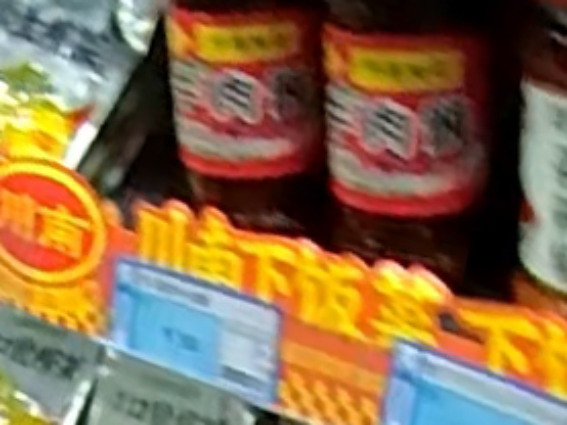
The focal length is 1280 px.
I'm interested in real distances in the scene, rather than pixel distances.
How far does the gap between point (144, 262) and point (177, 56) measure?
8.4 cm

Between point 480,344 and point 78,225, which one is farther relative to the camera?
point 78,225

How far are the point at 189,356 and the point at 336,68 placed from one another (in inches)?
5.24

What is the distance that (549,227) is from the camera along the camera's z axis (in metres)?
0.373

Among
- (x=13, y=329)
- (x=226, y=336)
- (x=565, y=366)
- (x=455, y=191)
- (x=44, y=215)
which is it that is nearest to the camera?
(x=565, y=366)

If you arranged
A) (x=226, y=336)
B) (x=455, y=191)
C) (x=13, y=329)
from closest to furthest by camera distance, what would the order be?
(x=455, y=191), (x=226, y=336), (x=13, y=329)

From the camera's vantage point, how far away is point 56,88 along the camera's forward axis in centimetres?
55.0

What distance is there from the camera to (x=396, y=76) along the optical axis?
0.408m

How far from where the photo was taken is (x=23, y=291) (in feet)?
1.761

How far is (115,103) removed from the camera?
55.7 centimetres

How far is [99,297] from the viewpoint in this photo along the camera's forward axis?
511mm

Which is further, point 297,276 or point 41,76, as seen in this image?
point 41,76

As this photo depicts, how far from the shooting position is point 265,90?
0.450 m

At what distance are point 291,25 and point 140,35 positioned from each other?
127mm

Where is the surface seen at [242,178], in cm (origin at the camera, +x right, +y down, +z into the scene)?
(-1.5, -1.2, 46.5)

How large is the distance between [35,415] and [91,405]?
43 millimetres

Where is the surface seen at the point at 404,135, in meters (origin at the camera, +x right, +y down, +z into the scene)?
(0.039, -0.025, 0.410)

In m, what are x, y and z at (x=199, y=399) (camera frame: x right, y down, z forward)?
(-0.038, 0.085, 0.584)

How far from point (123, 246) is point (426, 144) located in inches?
5.66

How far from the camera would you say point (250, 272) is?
0.459 m

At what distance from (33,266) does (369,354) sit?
0.168m

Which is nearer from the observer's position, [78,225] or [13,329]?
[78,225]

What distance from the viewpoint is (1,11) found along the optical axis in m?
0.578
